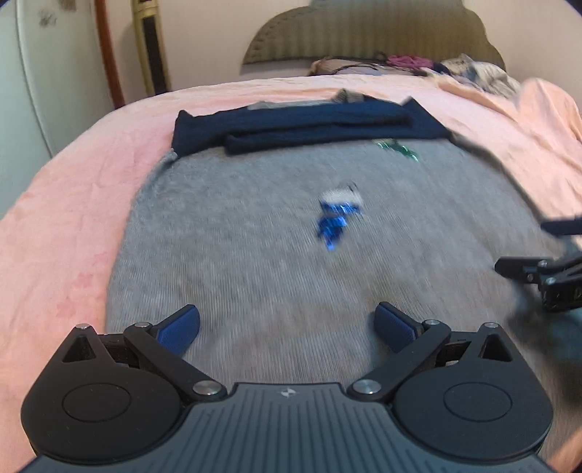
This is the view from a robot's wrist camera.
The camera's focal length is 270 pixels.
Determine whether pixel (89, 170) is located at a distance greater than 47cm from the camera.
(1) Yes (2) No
(2)
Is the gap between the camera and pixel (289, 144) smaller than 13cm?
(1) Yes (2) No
(2)
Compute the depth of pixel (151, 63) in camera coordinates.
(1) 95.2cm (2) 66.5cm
(1)
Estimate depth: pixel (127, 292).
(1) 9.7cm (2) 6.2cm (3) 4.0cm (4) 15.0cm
(4)
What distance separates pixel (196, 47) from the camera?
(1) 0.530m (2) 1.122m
(2)
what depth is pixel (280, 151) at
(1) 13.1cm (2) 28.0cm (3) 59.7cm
(2)
